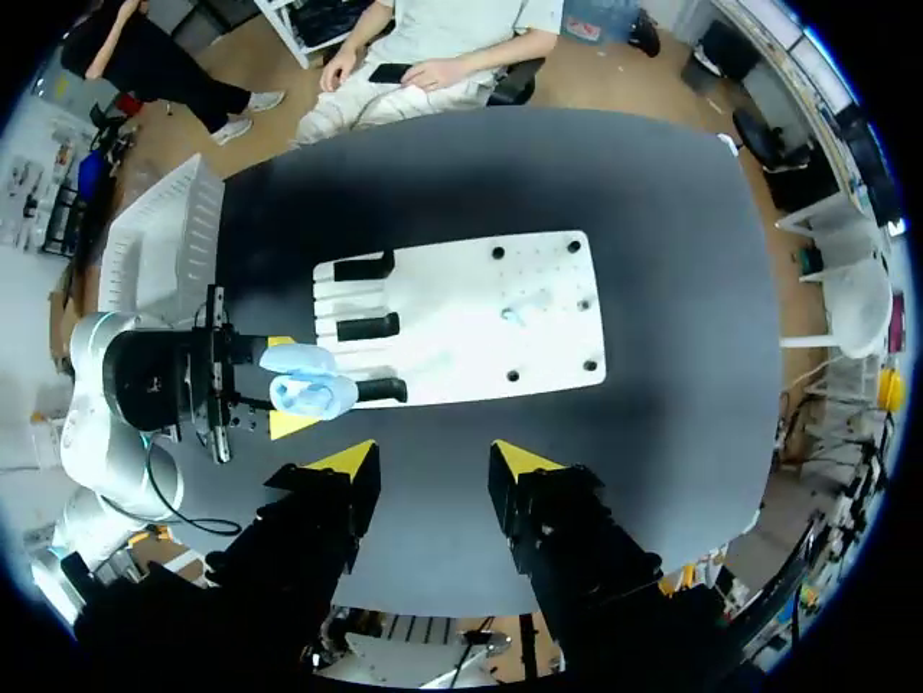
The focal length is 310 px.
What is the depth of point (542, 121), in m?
0.299
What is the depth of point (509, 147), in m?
0.303
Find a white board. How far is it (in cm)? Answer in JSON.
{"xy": [495, 328], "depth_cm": 29.3}
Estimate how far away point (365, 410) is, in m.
0.310
